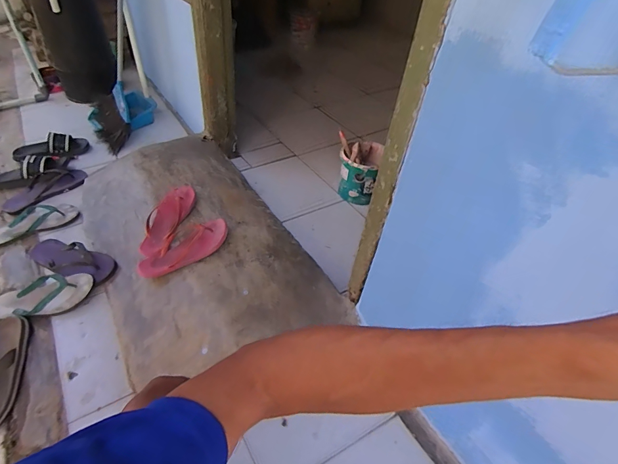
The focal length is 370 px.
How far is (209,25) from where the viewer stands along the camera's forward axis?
1102 mm

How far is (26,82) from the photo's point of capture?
1.84 m

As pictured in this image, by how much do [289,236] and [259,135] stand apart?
73.3cm

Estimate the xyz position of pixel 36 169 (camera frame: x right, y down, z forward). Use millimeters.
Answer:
(-963, -219, 1213)

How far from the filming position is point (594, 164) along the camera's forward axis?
0.40 metres

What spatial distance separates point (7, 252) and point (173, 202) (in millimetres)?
529

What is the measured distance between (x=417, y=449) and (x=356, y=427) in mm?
120

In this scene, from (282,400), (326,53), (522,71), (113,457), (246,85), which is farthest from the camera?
(326,53)

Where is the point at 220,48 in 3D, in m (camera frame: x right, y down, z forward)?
(-0.284, -0.583, 1.159)

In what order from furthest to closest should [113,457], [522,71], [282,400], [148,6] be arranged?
[148,6]
[522,71]
[282,400]
[113,457]

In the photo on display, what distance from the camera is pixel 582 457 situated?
1.730ft

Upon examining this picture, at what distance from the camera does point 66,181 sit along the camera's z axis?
1220 millimetres

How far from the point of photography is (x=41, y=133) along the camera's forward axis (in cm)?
152.7

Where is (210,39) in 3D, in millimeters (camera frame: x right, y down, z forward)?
(-310, -601, 1129)

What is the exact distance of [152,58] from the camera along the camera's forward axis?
1627 millimetres

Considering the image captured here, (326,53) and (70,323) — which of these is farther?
(326,53)

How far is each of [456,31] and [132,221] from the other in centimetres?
95.1

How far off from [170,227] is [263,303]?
0.36 metres

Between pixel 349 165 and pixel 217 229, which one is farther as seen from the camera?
pixel 349 165

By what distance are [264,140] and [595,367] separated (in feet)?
4.82

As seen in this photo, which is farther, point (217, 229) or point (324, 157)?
point (324, 157)

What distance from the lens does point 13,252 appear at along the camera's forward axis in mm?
1010

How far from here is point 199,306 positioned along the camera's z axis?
0.81 m
